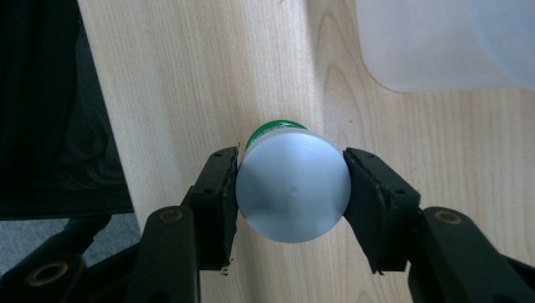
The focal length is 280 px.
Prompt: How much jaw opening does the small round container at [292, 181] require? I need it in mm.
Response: That'd be about 38 millimetres.

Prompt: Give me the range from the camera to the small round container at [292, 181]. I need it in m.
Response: The depth is 0.09 metres.

